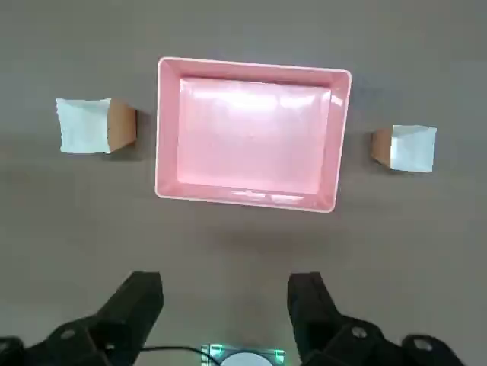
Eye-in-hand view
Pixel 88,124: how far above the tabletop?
approx. 14 cm
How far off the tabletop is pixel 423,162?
approx. 11 cm
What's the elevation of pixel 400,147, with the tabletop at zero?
approx. 11 cm
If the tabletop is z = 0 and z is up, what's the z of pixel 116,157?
approx. 0 cm
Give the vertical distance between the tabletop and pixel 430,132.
approx. 11 cm
